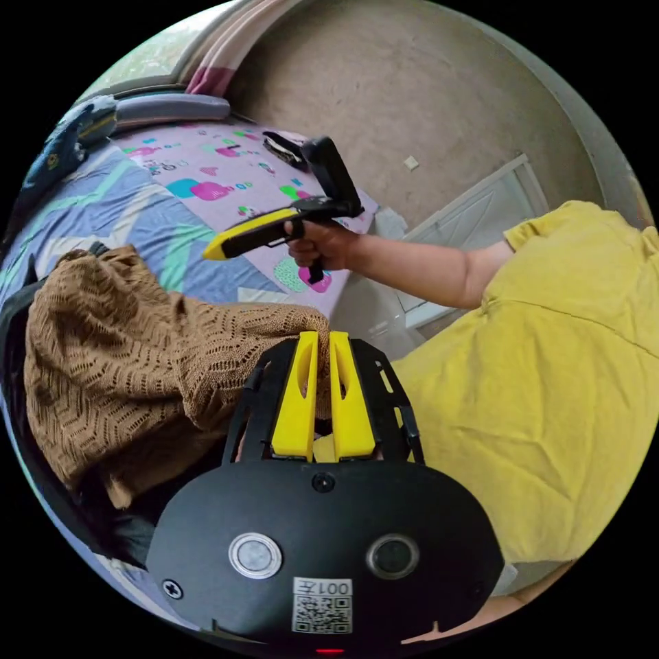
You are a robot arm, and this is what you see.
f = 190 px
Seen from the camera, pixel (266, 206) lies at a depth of 67.1 cm.
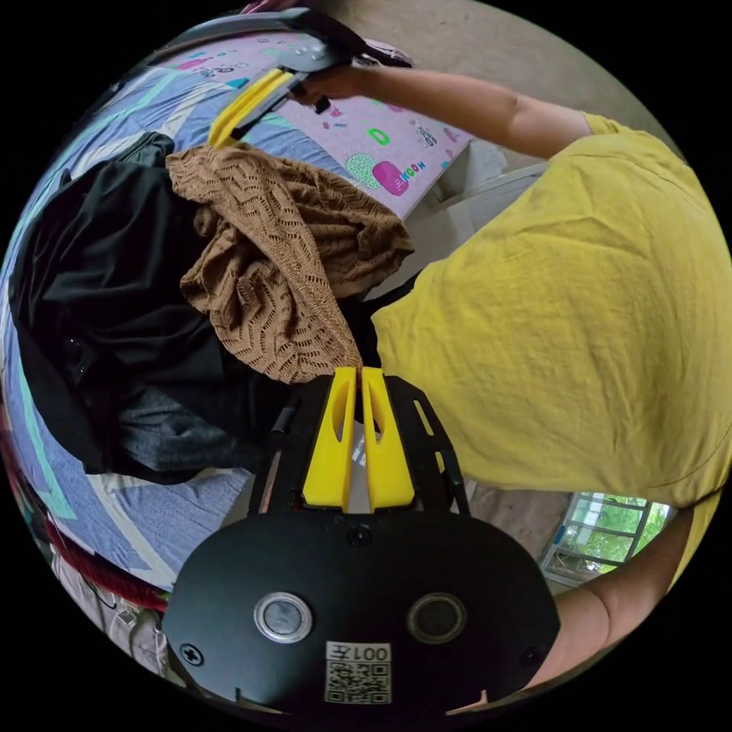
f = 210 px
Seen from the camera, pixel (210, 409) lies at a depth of 23.4 cm.
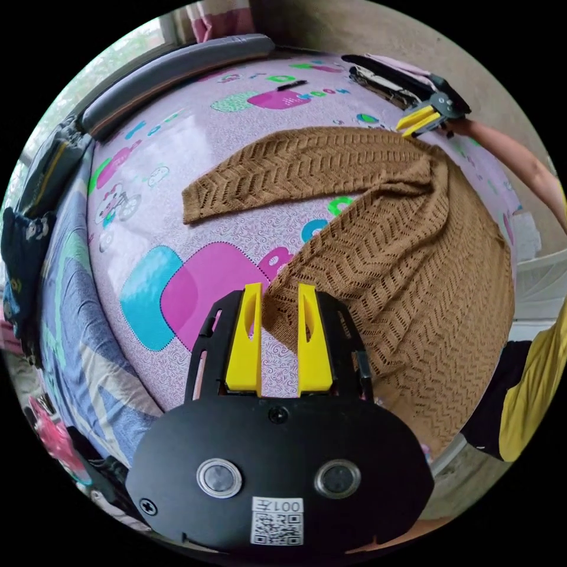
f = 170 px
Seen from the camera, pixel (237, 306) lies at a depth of 9.9 cm.
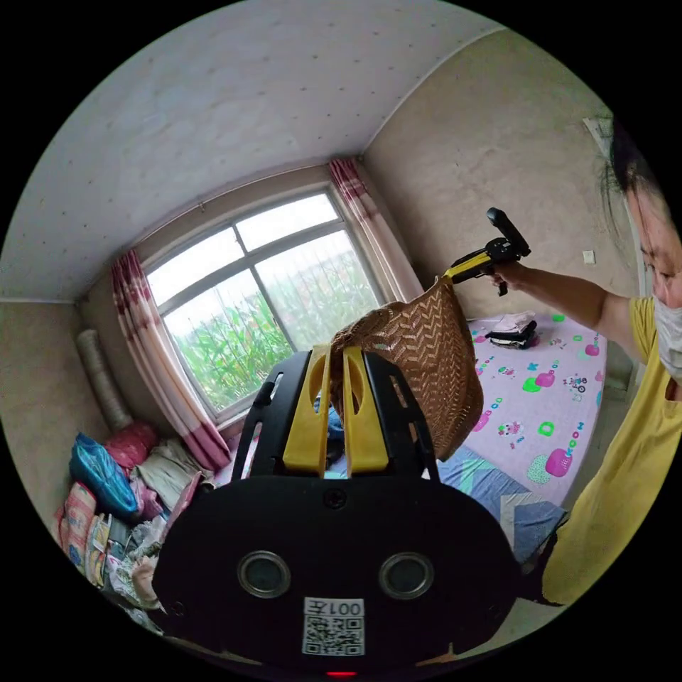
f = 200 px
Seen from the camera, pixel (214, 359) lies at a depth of 214.4 cm.
